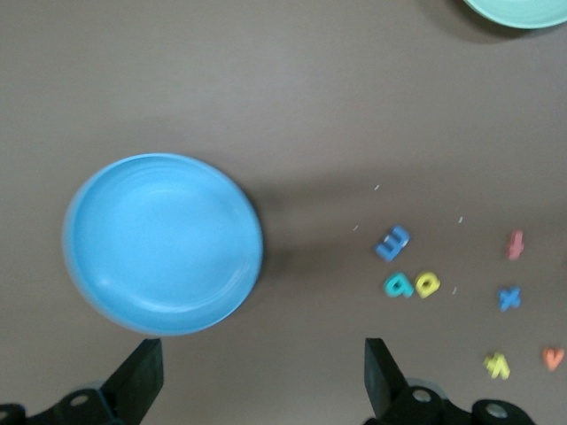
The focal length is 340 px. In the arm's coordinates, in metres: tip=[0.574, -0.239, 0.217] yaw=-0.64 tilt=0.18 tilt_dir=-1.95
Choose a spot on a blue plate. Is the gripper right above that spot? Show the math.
Blue plate: at (162, 234)
Going straight down, the gripper lands at: (267, 221)
Error right in the picture: about -0.113 m
Error up in the picture: about -0.008 m
Picture right, in the arm's axes = (cos(yaw), sin(yaw)) = (cos(-0.64), sin(-0.64)) = (0.802, -0.597)
Picture up, in the arm's axes = (-sin(yaw), cos(yaw)) = (0.597, 0.802)
Move = error right * picture right + error up * picture up = -0.113 * (0.802, -0.597) + (-0.008) * (0.597, 0.802) = (-0.095, 0.061) m
New position = tip + move = (0.574, -0.239) + (-0.095, 0.061) = (0.479, -0.178) m
Length of the move = sqrt((-0.095)^2 + 0.061^2) = 0.113 m
Lined up (within 0.02 m)? 0.113 >= 0.02, so no
